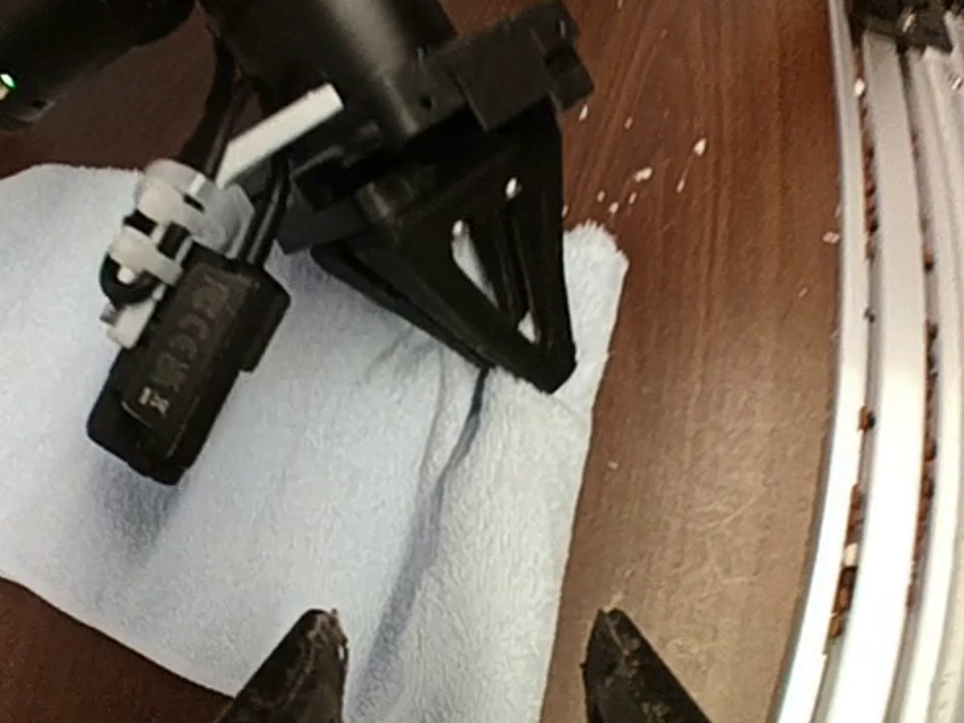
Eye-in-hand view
1. From the wrist camera, does the white towel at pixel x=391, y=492 show up left or right of the gripper?
left
2. After a 40 millimetres push forward along its pointing axis, is the end effector still shy of the white towel? True or false?
true
